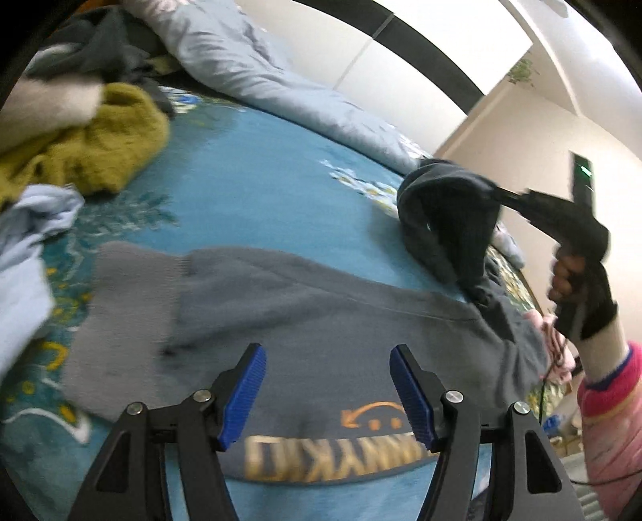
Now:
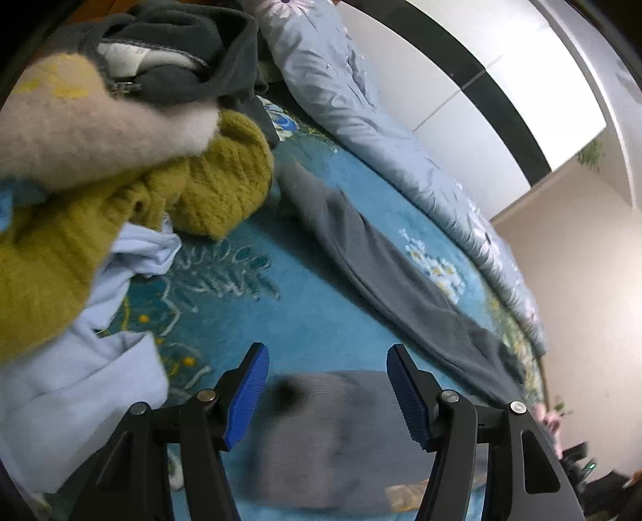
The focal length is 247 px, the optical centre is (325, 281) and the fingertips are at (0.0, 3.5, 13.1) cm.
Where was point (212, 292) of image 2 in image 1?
[111, 233]
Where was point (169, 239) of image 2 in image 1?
[68, 195]
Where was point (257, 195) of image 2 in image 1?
[147, 143]
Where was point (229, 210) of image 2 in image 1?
[122, 160]
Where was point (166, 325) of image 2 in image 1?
[69, 270]
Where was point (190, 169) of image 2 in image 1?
[85, 138]
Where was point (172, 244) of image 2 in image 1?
[74, 203]
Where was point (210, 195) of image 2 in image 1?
[103, 153]
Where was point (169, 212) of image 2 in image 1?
[73, 181]
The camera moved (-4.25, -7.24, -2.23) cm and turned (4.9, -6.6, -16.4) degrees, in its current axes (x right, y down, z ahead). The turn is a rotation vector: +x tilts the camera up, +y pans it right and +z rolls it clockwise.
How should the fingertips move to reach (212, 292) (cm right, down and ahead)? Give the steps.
Same point in image 1: (111, 233)
Lens distortion: too large to triangulate
Depth by eye: about 17.1 cm
Right of the camera: about -8.4 cm
Down from the camera: about 0.8 cm
From the fingertips = (right, down, depth) - fingertips = (-8.4, 0.8, 17.1) - (0.0, 3.5, 13.1) = (-8.4, -2.7, 4.0) cm
Is that point where the fingertips would close? no
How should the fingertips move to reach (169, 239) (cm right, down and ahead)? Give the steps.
Same point in image 1: (68, 195)
Lens distortion: too large to triangulate
Depth by eye: about 14.0 cm
Right of the camera: about -10.4 cm
Down from the camera: about -2.8 cm
From the fingertips = (right, down, depth) - fingertips = (-10.4, -2.8, 14.0) - (0.0, 3.5, 13.1) = (-10.4, -6.3, 0.9) cm
Is that point where the fingertips would close? no
